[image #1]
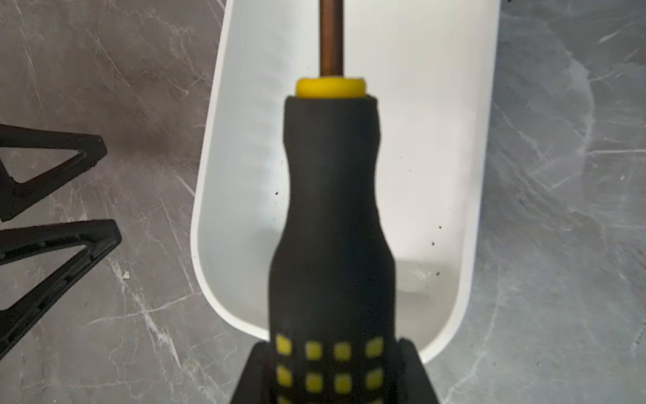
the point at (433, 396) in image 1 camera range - 7.5 centimetres
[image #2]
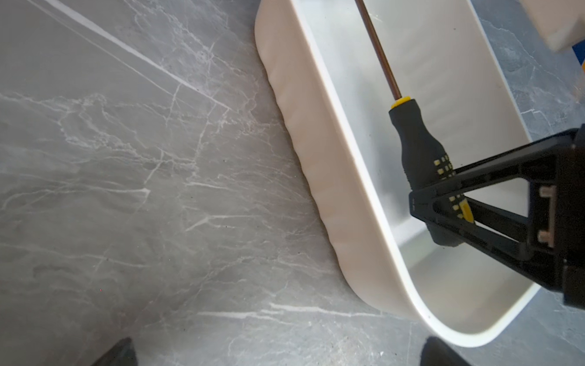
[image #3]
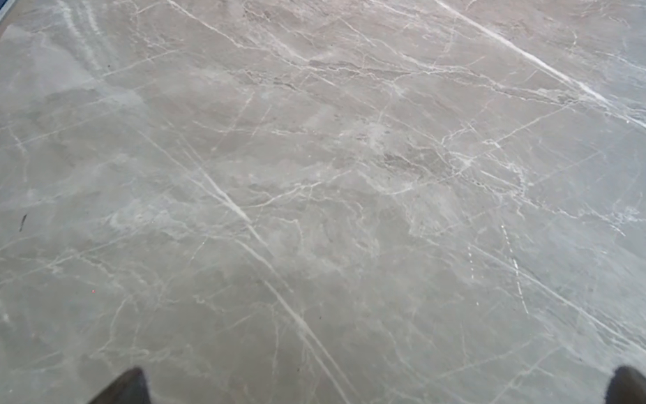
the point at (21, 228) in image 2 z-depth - 13.0 centimetres
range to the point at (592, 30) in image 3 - 30.0 centimetres
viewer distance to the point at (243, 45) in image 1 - 26.8 centimetres
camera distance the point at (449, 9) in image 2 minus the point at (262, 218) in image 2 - 6.1 centimetres
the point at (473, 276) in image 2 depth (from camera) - 20.4 centimetres
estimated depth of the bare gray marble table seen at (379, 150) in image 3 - 26.1 centimetres
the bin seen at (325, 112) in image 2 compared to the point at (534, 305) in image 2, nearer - the bin seen at (325, 112) in image 2
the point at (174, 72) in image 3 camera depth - 31.3 centimetres
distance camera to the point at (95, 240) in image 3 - 25.0 centimetres
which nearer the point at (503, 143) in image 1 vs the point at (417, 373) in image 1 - the point at (417, 373) in image 1
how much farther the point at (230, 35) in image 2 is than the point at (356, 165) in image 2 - 6.1 centimetres
